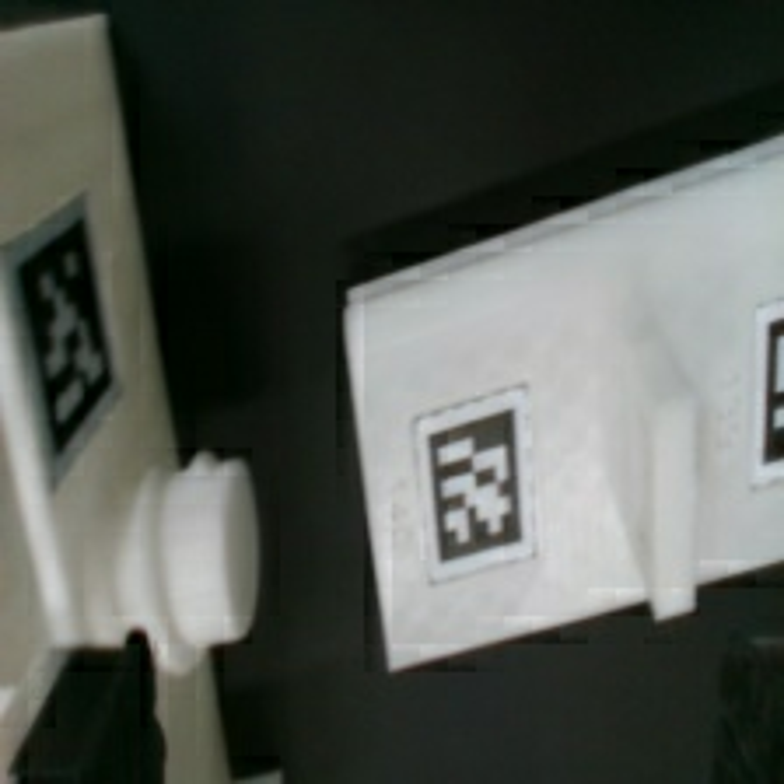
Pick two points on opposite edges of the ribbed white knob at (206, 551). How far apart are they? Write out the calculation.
Actual size ≈ 1.9 cm
Edges: (162, 551), (257, 551)
Size in pixels = 257 − 162 = 95 px
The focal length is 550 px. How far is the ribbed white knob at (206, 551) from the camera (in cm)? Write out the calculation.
Distance = focal length × actual size / size in pixels = 550 × 1.9 / 95 = 11.0 cm
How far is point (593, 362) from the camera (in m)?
0.124
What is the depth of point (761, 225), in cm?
11.7
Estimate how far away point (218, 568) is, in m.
0.105
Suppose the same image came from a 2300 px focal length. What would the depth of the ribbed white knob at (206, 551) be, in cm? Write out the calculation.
Distance = focal length × actual size / size in pixels = 2300 × 1.9 / 95 = 46.0 cm
